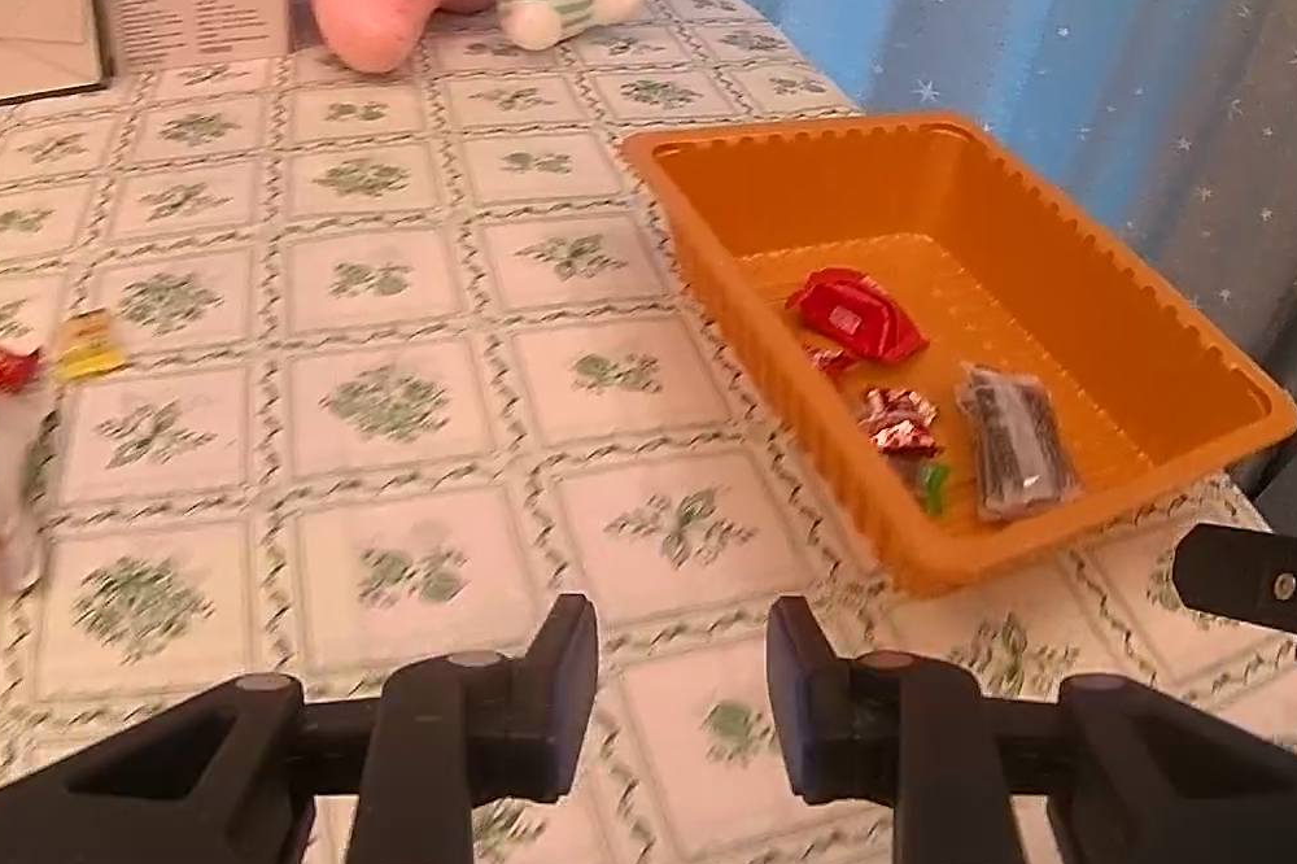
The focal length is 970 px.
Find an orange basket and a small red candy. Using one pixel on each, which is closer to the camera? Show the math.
Orange basket: at (1004, 273), depth ≈ 49.9 cm
Small red candy: at (838, 302), depth ≈ 44.8 cm
Compare the depths: 44.8 < 49.9
Closer: small red candy
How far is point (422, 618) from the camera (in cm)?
31.7
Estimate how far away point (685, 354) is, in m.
0.44
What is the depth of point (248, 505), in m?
0.34
